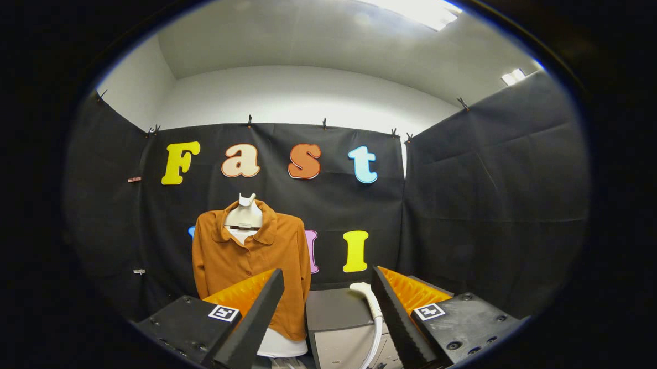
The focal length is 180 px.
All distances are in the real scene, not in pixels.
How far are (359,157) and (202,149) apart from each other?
1022mm

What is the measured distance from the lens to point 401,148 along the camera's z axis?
4.248 ft

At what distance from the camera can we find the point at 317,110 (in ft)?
4.691

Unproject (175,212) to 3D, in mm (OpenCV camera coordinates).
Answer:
(-909, 173, 770)

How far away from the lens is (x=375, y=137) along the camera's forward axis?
1256 mm

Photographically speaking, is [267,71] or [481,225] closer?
[481,225]

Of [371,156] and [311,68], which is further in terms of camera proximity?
[311,68]

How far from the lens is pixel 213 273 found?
18.31 inches

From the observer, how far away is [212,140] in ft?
3.116

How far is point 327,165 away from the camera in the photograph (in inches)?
43.19

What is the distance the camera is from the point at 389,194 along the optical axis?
1166 mm

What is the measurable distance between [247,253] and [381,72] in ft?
7.837

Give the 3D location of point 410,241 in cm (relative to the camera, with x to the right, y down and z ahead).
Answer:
(55.1, 43.5, 107.5)

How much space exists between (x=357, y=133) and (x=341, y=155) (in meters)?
0.256

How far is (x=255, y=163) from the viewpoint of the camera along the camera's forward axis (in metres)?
0.995

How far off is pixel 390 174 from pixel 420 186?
233 mm

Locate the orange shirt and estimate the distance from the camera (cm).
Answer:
(250, 270), 50.2 cm
